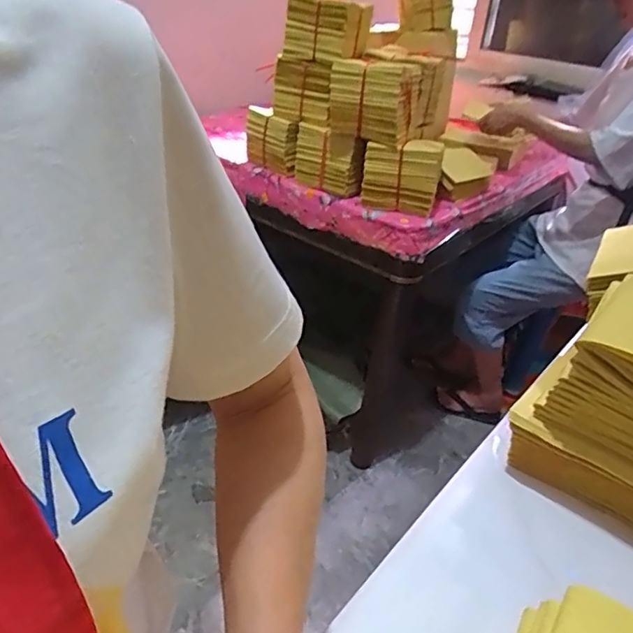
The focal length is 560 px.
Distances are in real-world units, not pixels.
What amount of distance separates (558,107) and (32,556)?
78.84 inches

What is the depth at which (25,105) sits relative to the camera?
0.168 metres

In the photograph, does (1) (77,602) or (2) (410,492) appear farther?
(2) (410,492)

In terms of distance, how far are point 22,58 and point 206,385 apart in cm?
15.9

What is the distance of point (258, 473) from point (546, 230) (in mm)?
1623

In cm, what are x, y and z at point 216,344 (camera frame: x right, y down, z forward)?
(-4.8, 1.4, 26.7)

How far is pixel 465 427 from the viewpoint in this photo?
197.9 cm

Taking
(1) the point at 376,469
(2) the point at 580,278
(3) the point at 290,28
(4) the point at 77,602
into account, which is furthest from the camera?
(1) the point at 376,469

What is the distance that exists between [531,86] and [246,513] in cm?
215.4

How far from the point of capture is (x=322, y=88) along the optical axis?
4.278 feet

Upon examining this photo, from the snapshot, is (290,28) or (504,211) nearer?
(290,28)

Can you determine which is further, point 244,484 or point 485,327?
point 485,327

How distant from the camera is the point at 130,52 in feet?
0.645

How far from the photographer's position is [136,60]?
19.8 centimetres

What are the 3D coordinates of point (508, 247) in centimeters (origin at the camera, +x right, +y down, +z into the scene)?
(61.1, -21.8, 177.3)

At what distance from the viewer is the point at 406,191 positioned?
1.285 meters

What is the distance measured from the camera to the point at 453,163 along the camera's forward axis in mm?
1514

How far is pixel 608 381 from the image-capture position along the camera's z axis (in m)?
0.443

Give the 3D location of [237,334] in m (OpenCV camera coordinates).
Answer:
(-0.038, 0.008, 0.265)

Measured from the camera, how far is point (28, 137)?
0.550 ft

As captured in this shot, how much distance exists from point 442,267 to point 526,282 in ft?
0.843

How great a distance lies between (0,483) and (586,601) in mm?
376

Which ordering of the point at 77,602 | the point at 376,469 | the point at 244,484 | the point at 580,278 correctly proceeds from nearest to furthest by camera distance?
1. the point at 77,602
2. the point at 244,484
3. the point at 580,278
4. the point at 376,469
